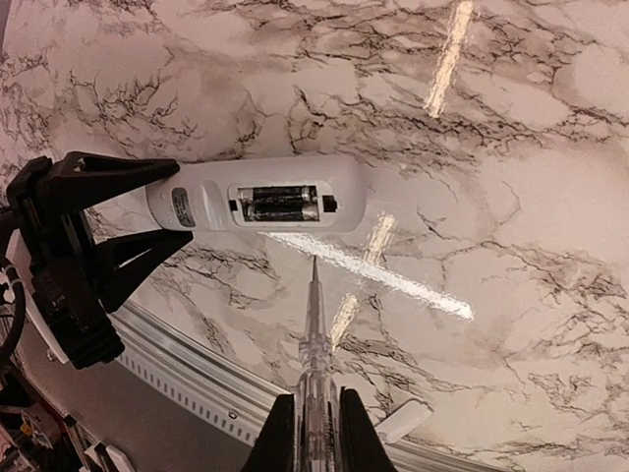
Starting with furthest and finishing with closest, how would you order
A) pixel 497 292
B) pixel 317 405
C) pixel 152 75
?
pixel 152 75 → pixel 497 292 → pixel 317 405

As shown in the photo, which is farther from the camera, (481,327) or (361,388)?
(361,388)

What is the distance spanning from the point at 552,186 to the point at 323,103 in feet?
0.527

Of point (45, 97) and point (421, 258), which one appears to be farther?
point (45, 97)

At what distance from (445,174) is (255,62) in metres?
0.151

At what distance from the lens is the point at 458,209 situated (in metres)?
0.204

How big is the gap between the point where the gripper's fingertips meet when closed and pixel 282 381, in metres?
0.222

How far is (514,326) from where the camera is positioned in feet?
0.694

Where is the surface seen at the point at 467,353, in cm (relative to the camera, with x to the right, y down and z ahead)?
(12.3, 9.2, 23.0)

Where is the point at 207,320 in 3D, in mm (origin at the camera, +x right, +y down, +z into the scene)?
(-93, 81, 304)

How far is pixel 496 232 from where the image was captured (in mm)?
199

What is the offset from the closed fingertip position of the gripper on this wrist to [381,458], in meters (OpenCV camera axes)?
(0.013, -0.004, -0.035)

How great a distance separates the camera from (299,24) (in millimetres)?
199

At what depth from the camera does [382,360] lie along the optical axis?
0.255 m

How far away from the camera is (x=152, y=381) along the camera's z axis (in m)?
0.374

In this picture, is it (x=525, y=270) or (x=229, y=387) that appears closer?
(x=525, y=270)

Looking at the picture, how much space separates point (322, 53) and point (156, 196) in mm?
142

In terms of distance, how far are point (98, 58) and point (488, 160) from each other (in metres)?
0.352

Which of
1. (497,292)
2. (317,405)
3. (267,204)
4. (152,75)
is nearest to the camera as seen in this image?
(317,405)

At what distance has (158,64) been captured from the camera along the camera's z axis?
0.242 meters

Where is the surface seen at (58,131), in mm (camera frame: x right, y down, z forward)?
(-288, -118, 308)

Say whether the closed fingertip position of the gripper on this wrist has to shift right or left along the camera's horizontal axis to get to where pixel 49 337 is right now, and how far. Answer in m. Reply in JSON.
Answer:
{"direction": "left", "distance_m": 0.109}

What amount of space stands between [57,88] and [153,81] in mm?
168

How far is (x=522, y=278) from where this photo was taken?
201 mm

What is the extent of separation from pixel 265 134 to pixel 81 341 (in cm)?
17.7

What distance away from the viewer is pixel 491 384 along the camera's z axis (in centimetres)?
23.0

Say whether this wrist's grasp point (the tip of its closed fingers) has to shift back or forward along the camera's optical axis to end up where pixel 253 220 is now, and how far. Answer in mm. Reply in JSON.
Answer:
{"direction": "forward", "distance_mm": 101}
